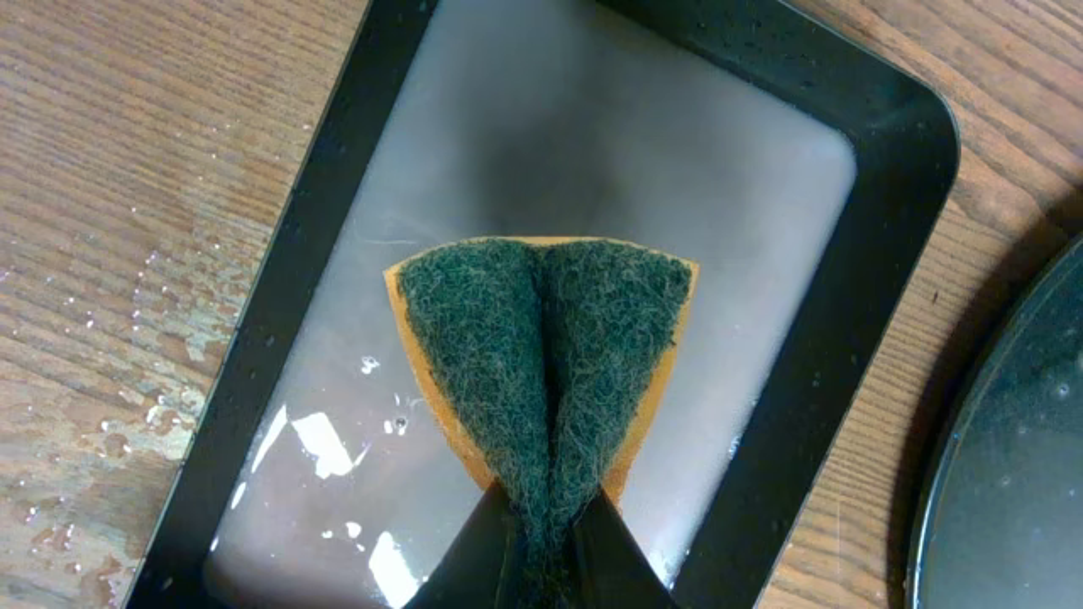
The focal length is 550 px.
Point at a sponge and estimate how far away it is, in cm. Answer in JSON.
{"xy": [538, 318], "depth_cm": 9.7}
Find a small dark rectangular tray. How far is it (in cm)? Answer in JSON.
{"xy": [753, 36], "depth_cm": 18.5}
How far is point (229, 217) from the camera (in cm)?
18.5
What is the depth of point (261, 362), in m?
0.173
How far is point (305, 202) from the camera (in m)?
0.158
